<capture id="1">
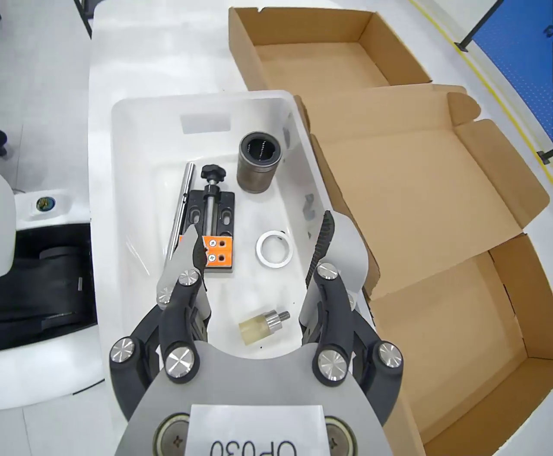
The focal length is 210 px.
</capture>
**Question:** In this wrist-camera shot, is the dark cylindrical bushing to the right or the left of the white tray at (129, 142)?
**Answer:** right

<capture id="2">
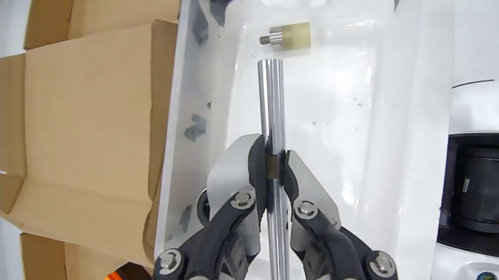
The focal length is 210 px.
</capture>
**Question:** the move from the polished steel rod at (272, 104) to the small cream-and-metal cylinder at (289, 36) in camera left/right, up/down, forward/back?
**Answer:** 0.8 inches to the right, 4.2 inches up, 4.4 inches forward

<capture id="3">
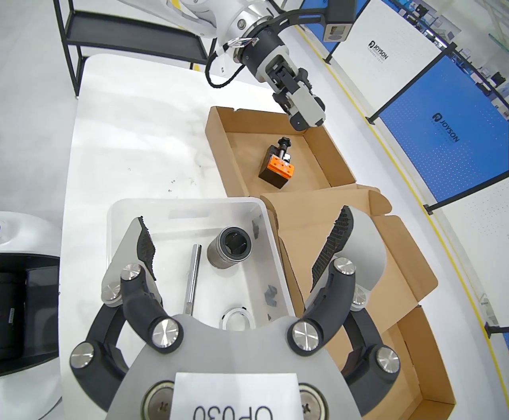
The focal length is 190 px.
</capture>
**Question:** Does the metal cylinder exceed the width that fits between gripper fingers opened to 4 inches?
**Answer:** nope

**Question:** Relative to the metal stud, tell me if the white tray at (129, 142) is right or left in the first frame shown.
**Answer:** left

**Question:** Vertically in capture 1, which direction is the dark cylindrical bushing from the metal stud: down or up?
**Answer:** up

